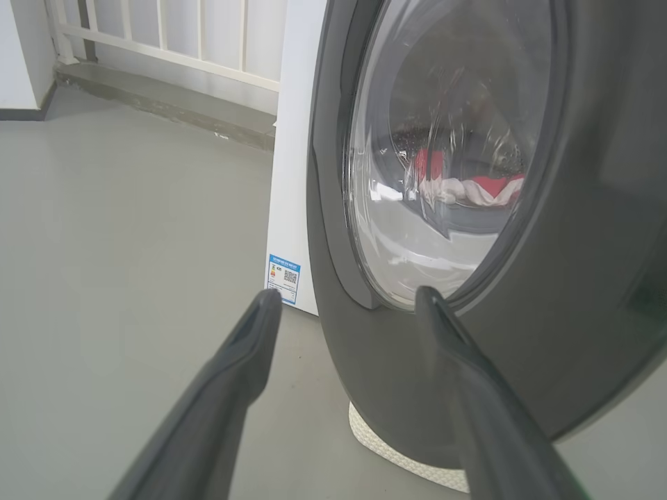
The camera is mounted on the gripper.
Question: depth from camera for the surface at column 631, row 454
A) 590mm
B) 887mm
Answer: A)

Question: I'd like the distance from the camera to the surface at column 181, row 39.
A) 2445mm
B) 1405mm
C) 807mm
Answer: B)

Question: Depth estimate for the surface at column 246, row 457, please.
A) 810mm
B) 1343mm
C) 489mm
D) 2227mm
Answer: C)

